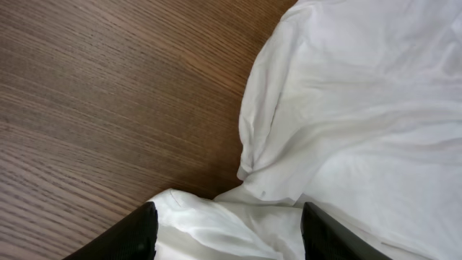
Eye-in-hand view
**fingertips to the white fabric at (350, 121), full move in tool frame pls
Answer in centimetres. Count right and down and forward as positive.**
(+11.8, +2.2, +14.0)

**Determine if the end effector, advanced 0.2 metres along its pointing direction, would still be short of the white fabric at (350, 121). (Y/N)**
N

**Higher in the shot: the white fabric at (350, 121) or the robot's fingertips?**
the white fabric at (350, 121)

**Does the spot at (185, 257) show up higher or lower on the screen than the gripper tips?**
lower

